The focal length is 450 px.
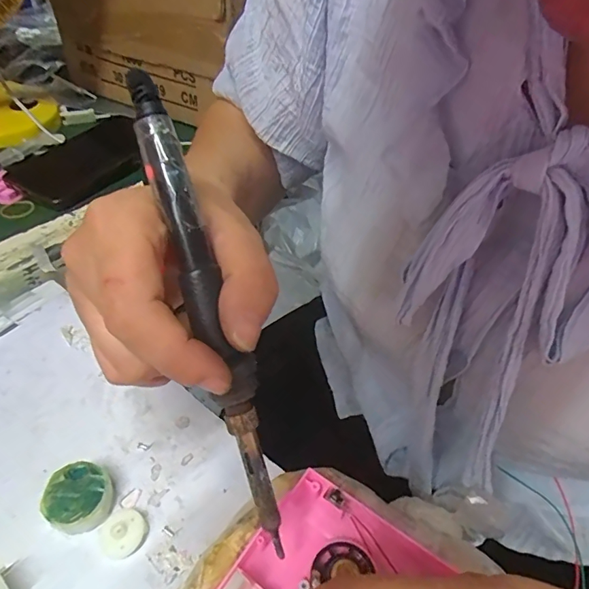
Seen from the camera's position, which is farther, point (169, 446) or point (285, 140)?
point (285, 140)

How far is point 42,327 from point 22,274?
60 millimetres

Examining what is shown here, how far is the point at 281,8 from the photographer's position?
10.80 inches

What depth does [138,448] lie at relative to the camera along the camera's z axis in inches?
10.62

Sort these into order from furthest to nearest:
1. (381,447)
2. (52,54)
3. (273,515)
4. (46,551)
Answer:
1. (52,54)
2. (381,447)
3. (46,551)
4. (273,515)

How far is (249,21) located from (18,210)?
0.968 feet

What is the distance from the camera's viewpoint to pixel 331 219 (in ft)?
0.917

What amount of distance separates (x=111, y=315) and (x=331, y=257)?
157 mm

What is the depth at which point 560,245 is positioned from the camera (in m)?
0.174

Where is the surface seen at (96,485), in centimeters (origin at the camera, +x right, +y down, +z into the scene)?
(-10.6, 10.2, 23.9)

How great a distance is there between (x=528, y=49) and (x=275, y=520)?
0.673 feet

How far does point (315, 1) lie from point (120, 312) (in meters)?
0.192

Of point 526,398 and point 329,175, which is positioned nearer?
point 526,398

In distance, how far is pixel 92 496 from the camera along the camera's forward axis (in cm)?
23.4

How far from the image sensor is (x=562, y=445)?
0.706ft

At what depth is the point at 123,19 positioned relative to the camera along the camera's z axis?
537 millimetres

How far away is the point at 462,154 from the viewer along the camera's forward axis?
0.665ft

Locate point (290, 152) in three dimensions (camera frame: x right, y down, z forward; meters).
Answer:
(-0.003, -0.105, 0.330)

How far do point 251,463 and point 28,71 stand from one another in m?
0.749

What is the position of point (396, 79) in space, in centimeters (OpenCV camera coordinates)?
(4.8, -10.2, 21.1)

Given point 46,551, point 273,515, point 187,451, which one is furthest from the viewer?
point 187,451

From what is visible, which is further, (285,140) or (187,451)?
(285,140)

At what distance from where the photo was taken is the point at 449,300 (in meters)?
0.215
